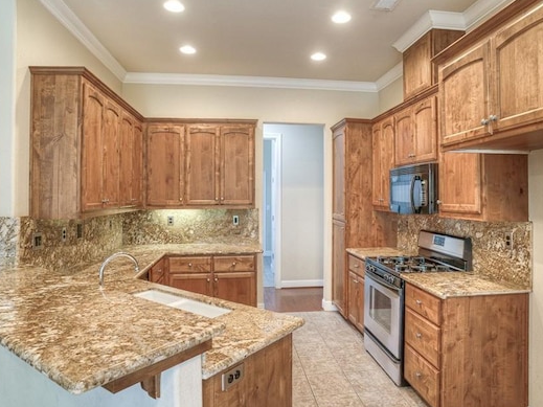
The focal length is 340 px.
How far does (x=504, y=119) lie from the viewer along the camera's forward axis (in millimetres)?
1696

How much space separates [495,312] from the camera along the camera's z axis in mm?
2217

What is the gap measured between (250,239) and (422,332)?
2.51 meters

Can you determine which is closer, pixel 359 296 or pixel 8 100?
pixel 8 100

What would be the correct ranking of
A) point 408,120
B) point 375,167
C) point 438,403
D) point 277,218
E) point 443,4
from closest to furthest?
point 438,403
point 443,4
point 408,120
point 375,167
point 277,218

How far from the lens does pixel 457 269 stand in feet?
9.20

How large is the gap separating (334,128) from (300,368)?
2.91m

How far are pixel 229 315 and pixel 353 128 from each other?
3055 mm

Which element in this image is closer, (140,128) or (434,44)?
(434,44)

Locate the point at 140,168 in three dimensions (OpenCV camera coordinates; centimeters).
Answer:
(-152, -40, 405)

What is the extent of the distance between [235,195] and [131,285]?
214cm

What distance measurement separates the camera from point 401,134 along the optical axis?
340 centimetres

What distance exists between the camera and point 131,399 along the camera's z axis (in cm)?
124

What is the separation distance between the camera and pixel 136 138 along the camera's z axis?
153 inches

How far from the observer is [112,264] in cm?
304

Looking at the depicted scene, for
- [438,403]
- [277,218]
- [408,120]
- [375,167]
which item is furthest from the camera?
[277,218]

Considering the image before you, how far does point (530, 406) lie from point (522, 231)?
1.17 m

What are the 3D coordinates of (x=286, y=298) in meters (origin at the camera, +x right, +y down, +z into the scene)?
(0.24, 1.49, 5.30)

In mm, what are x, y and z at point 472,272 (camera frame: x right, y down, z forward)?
(1627, 559, 2685)

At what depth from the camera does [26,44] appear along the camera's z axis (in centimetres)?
248

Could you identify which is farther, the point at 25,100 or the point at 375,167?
the point at 375,167

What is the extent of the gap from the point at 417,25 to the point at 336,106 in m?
1.74

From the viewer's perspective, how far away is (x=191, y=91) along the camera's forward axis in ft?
14.7
